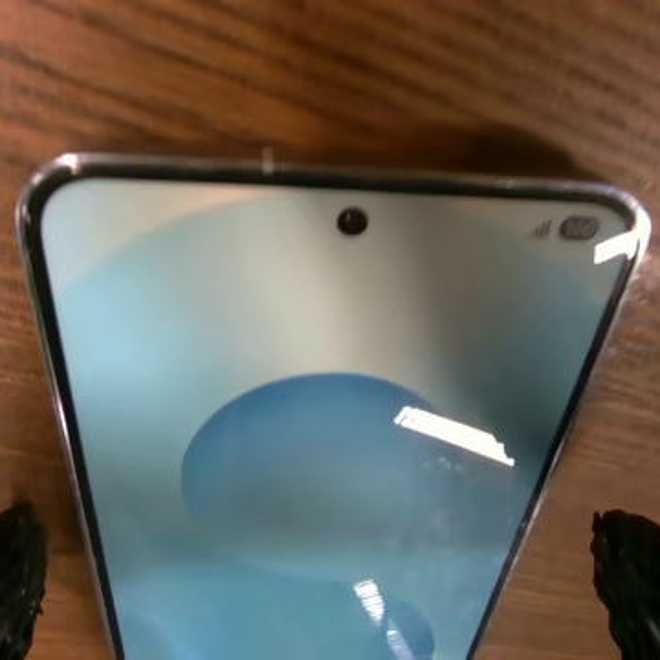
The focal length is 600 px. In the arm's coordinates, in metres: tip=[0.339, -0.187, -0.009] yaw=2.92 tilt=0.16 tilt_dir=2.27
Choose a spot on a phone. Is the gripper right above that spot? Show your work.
Phone: at (323, 329)
Spot straight below the gripper: (323, 529)
Gap right in the picture ≈ 0.000 m
Gap up in the picture ≈ 0.039 m
Picture right, in the arm's axes = (cos(yaw), sin(yaw)) = (cos(2.92), sin(2.92)) = (-0.976, 0.220)
Picture up, in the arm's axes = (-sin(yaw), cos(yaw)) = (-0.220, -0.976)
Move = gap right × picture right + gap up × picture up = 0.000 × (-0.976, 0.220) + 0.039 × (-0.220, -0.976) = (-0.009, -0.038) m
New position = tip + move = (0.339, -0.187) + (-0.009, -0.038) = (0.330, -0.225) m
Distance to move = √((-0.009)² + (-0.038)²) = 0.039 m
Lined up (within 0.02 m)? 0.039 ≥ 0.02, so no
